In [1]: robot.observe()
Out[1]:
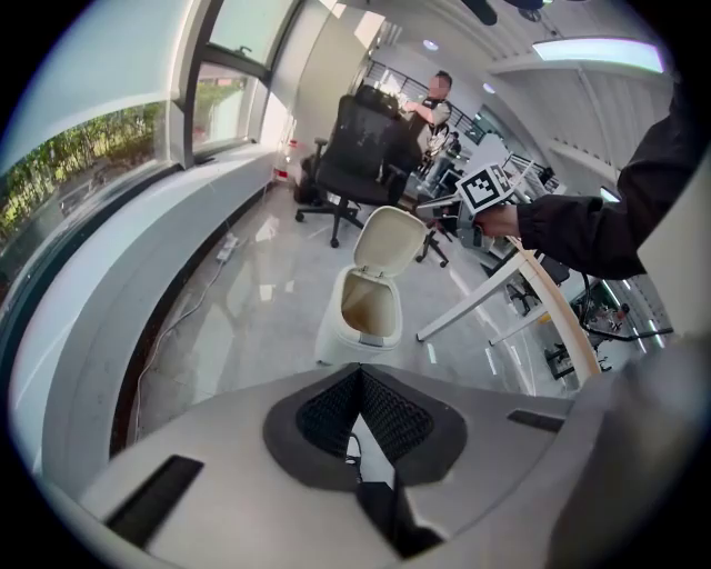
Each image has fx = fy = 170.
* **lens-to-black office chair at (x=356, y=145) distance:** 105 cm
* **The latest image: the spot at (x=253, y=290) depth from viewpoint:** 75 cm
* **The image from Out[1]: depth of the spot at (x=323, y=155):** 107 cm
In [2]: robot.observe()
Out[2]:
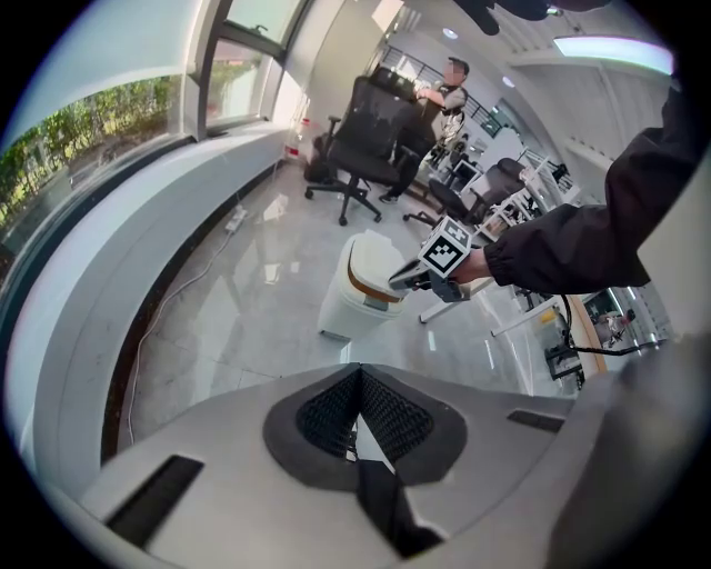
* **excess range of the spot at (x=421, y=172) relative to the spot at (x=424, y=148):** 131 cm
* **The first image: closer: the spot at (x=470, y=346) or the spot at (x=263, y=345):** the spot at (x=263, y=345)
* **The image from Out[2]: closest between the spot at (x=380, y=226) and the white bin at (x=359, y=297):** the white bin at (x=359, y=297)
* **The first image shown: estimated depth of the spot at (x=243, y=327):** 63 cm
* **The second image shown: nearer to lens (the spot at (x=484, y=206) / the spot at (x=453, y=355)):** the spot at (x=453, y=355)
